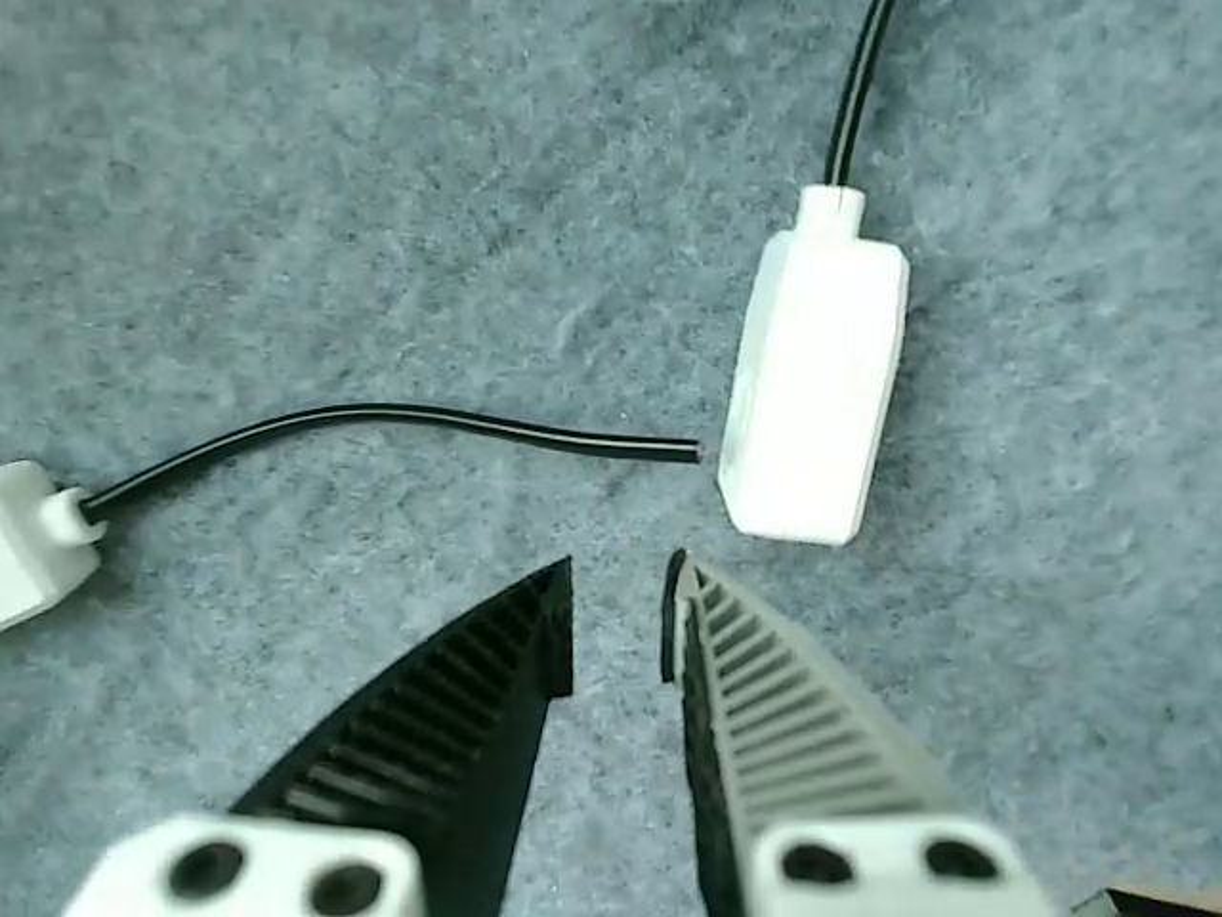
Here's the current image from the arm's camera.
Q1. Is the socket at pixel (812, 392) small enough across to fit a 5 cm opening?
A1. Yes.

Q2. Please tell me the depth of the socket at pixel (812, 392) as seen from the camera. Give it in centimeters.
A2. The depth is 13.4 cm.

